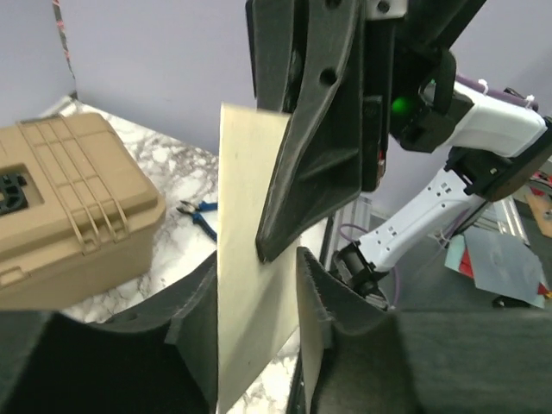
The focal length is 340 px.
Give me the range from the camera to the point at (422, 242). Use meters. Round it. 0.86 meters
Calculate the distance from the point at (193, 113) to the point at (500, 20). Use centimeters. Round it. 66 centimeters
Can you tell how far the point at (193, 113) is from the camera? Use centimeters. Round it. 85 centimeters
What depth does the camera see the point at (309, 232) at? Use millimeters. 785 millimeters
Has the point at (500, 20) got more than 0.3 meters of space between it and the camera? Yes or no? Yes
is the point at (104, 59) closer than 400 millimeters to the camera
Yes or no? No
